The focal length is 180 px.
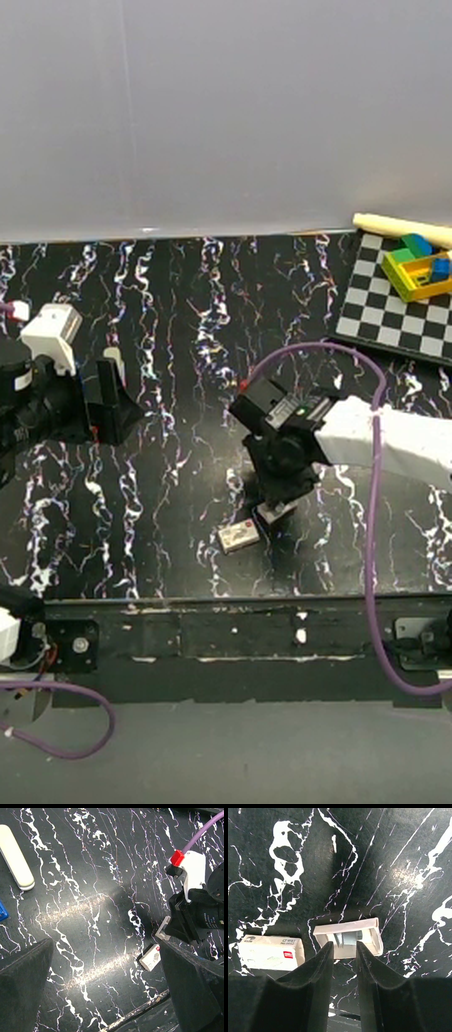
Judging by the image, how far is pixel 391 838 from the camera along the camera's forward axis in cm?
11.5

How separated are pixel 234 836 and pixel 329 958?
106 millimetres

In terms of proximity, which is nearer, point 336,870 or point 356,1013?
point 336,870

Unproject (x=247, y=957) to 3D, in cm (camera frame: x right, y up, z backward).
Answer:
(-8.7, -3.5, -17.2)

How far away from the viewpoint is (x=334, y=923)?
0.525ft

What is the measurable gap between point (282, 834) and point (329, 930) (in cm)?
7.7

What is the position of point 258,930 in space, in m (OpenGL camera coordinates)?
(-0.078, -0.010, -0.176)

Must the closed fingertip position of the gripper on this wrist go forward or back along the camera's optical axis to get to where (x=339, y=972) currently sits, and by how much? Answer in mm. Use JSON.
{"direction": "forward", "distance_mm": 48}

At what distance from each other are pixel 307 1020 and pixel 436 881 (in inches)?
4.72

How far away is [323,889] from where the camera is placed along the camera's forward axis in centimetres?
14.2

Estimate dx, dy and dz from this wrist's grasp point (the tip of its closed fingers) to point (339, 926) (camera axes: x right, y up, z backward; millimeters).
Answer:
(-4, 16, -3)

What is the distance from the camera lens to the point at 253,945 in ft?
0.54

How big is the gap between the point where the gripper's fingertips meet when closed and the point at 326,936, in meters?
0.02

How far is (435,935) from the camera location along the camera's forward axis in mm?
154

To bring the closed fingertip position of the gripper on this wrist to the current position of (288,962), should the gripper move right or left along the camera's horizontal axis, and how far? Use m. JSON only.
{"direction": "left", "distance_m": 0.050}

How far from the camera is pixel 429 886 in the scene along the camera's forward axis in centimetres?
13.0

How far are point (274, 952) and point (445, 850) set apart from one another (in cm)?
15.4

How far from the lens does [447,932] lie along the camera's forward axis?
0.15 metres

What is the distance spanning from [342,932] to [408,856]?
0.254 ft

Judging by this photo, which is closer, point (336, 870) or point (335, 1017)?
point (336, 870)

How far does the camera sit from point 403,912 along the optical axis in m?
0.14

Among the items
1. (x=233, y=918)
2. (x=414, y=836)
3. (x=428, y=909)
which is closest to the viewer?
(x=414, y=836)

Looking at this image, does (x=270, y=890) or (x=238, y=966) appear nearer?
(x=270, y=890)

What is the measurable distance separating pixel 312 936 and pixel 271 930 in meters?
0.04

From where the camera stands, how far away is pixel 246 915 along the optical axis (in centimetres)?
16.7

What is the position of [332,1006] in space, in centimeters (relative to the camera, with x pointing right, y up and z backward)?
(-1.0, -11.4, -24.0)

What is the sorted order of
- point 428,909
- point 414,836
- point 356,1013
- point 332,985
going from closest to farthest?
point 414,836 < point 428,909 < point 332,985 < point 356,1013
